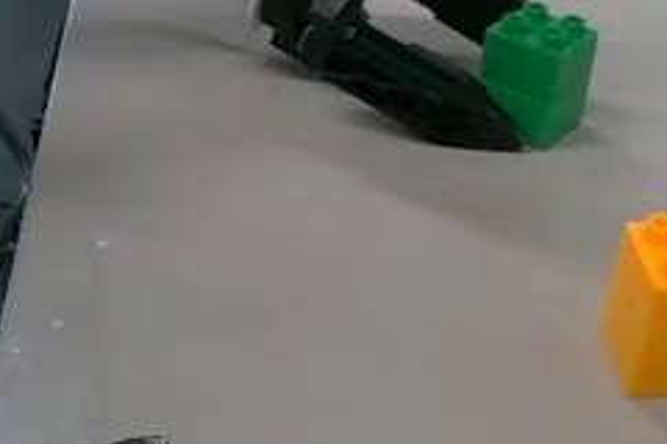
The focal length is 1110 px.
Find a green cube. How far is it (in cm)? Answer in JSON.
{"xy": [537, 62], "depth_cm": 37.8}
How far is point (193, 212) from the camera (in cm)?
34.1
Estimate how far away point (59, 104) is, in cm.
37.9
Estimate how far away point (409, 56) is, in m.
0.381
